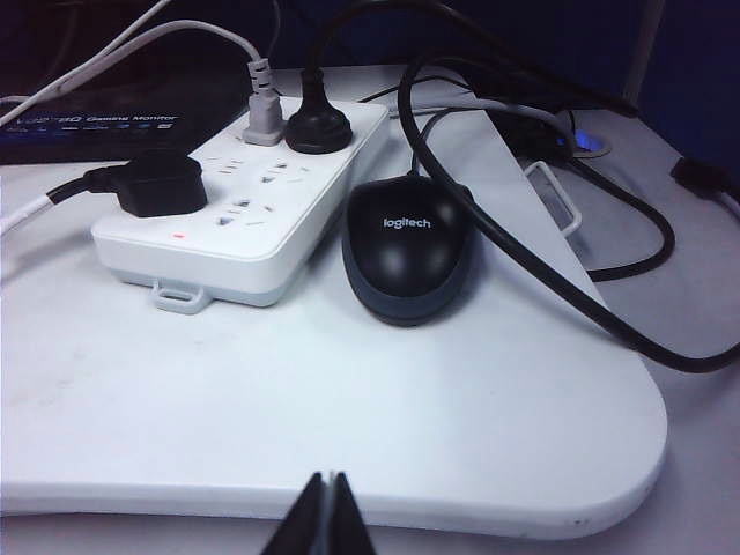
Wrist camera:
**Question:** How far is the mouse from where the fingertips are?
**Answer:** 0.133 m

